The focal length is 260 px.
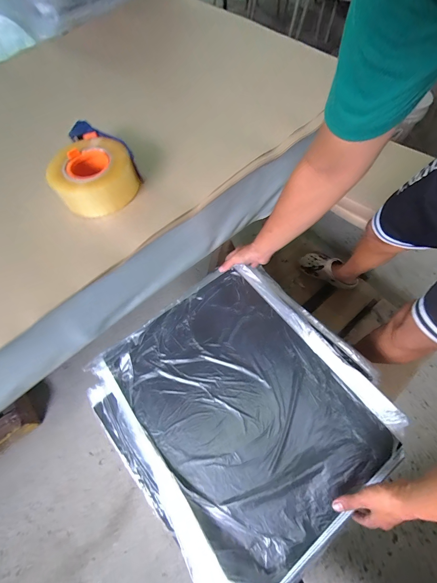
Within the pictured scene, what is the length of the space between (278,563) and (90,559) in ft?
2.641

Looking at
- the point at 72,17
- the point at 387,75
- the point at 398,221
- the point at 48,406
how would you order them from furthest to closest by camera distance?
the point at 48,406 > the point at 72,17 > the point at 398,221 > the point at 387,75

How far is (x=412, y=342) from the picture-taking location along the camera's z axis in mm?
507

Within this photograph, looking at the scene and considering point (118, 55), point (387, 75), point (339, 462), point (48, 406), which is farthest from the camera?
point (48, 406)

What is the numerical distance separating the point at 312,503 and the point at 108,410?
43.6 cm

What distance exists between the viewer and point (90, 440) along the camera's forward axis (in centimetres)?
100.8

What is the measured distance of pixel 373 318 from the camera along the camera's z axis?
101.5 centimetres

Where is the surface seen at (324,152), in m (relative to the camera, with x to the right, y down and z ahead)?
(0.129, -0.169, 0.310)

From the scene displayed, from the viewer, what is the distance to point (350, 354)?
1.953 feet

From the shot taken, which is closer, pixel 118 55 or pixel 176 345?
pixel 176 345

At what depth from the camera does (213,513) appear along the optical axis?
1.466ft

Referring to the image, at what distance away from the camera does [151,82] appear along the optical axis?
3.649 feet

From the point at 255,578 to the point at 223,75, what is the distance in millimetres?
1782

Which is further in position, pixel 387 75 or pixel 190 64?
pixel 190 64

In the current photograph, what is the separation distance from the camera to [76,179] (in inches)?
15.52

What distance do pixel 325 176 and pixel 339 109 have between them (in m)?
0.092

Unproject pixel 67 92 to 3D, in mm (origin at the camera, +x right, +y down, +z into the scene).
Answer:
(-523, -690, 887)

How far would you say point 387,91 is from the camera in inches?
8.87

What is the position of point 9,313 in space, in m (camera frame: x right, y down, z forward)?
(-0.392, 0.041, 0.481)

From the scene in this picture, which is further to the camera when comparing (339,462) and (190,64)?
(190,64)

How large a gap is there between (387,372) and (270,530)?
64.5 centimetres

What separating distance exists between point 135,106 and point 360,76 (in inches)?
47.89

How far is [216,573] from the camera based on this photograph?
408 millimetres
